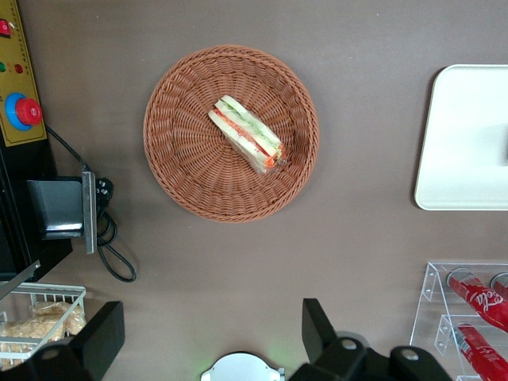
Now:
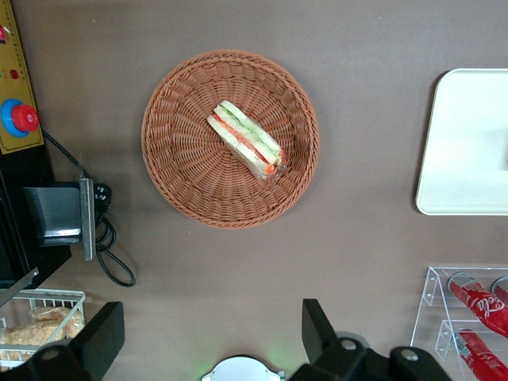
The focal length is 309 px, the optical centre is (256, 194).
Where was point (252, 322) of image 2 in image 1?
[252, 318]
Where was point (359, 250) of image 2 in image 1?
[359, 245]
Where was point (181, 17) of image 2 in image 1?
[183, 13]
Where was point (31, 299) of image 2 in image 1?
[32, 294]
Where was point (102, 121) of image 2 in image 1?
[105, 116]
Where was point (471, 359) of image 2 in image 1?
[470, 354]
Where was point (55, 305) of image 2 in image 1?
[55, 300]
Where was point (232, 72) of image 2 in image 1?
[233, 67]
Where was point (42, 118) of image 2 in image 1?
[45, 113]
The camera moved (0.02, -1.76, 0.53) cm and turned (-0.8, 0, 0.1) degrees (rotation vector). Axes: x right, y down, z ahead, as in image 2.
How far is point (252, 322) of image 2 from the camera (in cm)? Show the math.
In image 1: (252, 318)
Lens distortion: small
With the camera's turn undone = (252, 318) rotated by (0.8, 0, -0.1) degrees = (252, 313)
Disparity in y = 313 - 322 = -9 px, too small to triangulate
Estimated depth ≈ 68.4 cm
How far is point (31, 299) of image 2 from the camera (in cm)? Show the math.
In image 1: (32, 294)
Lens distortion: small
With the camera's turn undone = (32, 294) rotated by (0.8, 0, -0.1) degrees = (33, 290)
Disparity in y = 290 - 299 = -9 px, too small to triangulate
Estimated depth ≈ 65.4 cm
